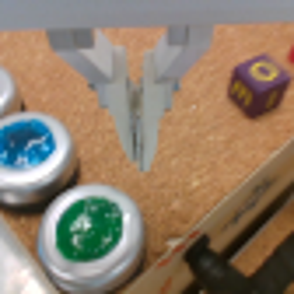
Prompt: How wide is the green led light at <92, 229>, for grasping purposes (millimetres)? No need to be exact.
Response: 38 millimeters

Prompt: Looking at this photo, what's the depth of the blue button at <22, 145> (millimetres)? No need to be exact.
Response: 261 millimeters

